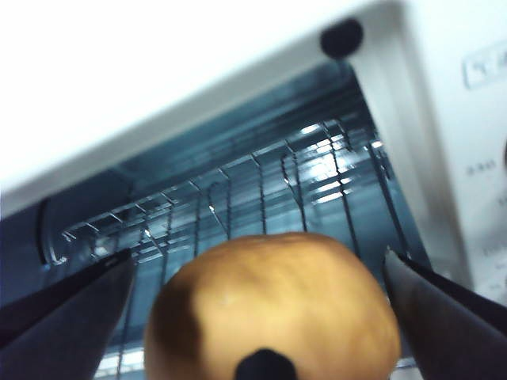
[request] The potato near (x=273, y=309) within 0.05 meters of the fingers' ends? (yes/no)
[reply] yes
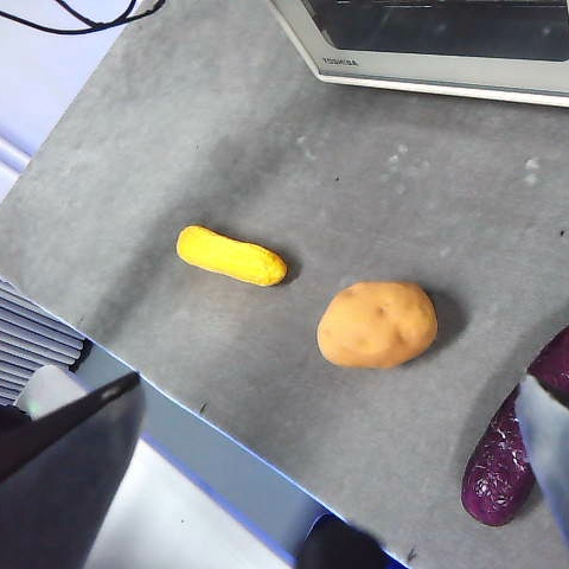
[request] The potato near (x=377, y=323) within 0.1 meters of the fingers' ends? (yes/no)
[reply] no
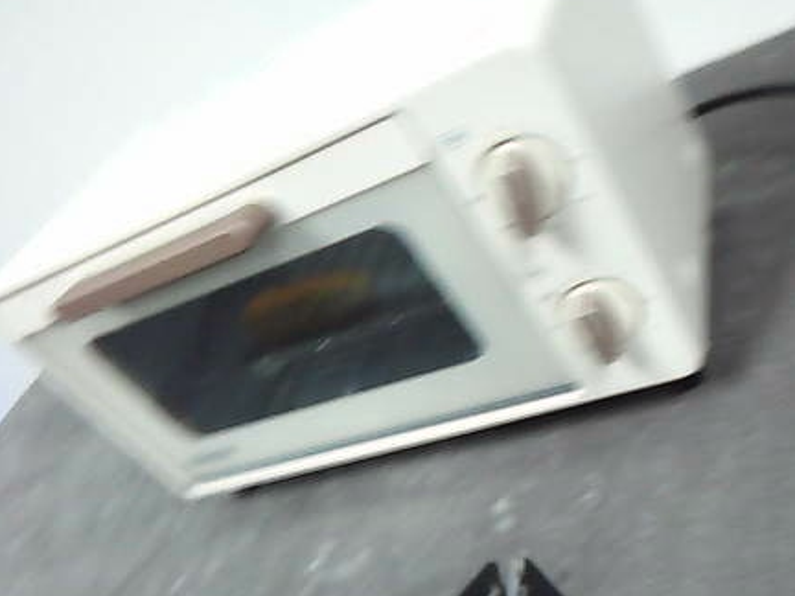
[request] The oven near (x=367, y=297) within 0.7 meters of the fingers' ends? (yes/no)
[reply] yes
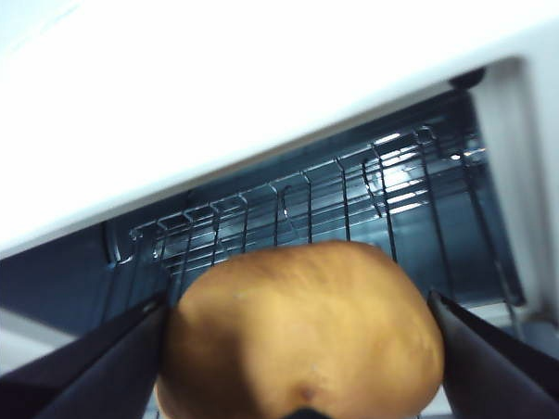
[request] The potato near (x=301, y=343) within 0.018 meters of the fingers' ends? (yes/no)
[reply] no
